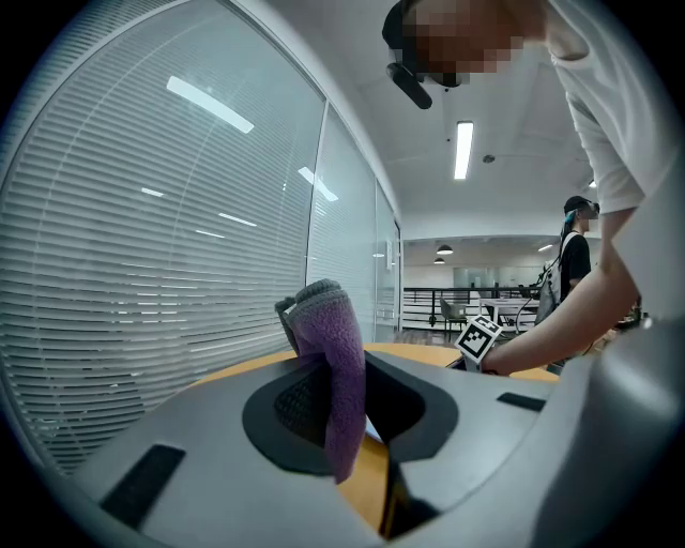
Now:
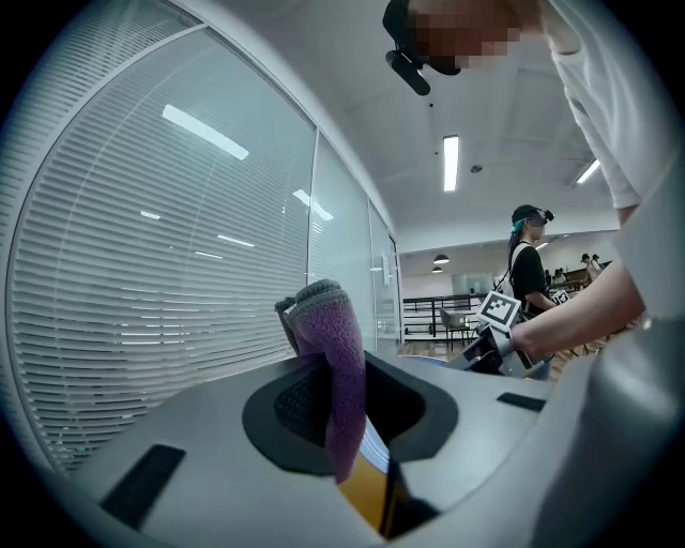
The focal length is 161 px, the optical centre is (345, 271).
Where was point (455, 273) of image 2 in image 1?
[457, 266]
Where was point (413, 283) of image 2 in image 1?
[415, 272]
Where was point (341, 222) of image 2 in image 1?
[346, 203]
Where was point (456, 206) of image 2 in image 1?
[465, 195]
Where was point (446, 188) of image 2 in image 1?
[457, 176]
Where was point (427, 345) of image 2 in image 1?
[425, 334]
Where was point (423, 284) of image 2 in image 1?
[424, 274]
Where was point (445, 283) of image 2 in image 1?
[447, 274]
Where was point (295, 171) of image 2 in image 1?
[301, 147]
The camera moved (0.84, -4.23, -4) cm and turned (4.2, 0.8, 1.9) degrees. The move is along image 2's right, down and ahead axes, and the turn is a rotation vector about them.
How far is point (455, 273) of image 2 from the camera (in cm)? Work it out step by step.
In image 1: (457, 266)
Lens distortion: too large to triangulate
Depth: about 473.2 cm
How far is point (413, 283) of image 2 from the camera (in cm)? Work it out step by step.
In image 1: (415, 272)
Lens distortion: small
Without the rotation = (415, 272) rotated by (-4.2, -0.8, -1.9) degrees = (413, 282)
Disparity in y = 282 - 283 = -1 px, too small to triangulate
Depth: about 520.8 cm
